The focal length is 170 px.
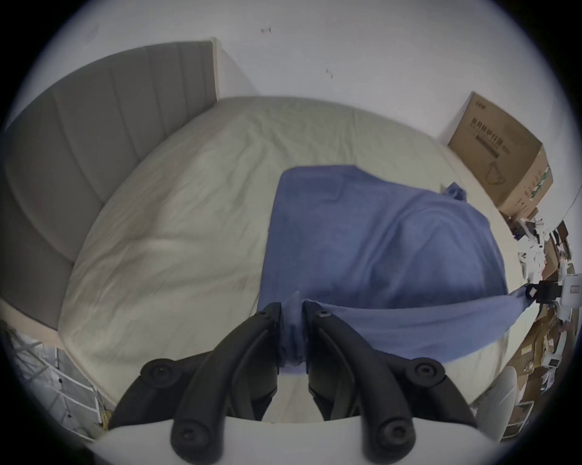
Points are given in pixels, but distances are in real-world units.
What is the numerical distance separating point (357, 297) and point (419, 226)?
0.612ft

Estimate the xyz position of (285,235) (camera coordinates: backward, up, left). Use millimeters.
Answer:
(-233, -4, 7)

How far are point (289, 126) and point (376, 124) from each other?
16.49 inches

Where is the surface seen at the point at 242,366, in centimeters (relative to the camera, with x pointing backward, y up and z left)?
(-4.9, -4.8, 1.8)

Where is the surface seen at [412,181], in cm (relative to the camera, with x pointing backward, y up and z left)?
(-35.7, 13.2, -30.9)

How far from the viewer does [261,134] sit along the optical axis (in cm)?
40.8

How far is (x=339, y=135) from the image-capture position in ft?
1.470

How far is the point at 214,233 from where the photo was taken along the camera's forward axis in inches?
8.96

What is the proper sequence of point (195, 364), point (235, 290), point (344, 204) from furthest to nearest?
1. point (344, 204)
2. point (235, 290)
3. point (195, 364)

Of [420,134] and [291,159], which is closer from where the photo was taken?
[291,159]

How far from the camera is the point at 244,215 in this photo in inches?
9.83

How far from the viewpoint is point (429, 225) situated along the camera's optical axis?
0.259 m

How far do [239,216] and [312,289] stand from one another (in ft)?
0.480

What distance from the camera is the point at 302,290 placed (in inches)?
7.63

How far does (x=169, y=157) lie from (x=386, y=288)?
0.524m

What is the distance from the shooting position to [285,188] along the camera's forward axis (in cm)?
28.5

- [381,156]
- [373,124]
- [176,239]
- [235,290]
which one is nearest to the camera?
[235,290]

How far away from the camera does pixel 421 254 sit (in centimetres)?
22.5

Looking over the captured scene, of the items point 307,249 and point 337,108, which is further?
point 337,108

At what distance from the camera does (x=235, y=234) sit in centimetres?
22.9

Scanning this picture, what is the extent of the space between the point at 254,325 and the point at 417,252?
26.6 cm

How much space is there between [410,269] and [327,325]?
207mm

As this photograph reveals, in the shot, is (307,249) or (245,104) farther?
(245,104)
